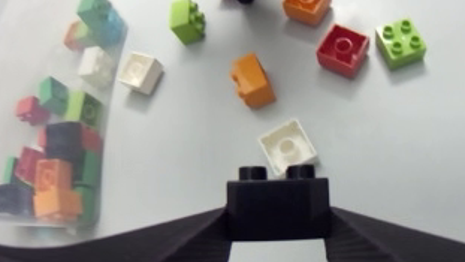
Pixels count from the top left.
Input: Give an estimate of the overall length of the black brick.
Output: 32 mm.
Input: Planning a pinch grasp on the black brick: how wide is it?
Output: 19 mm.
Input: please estimate depth for the black brick
Output: 103 mm.
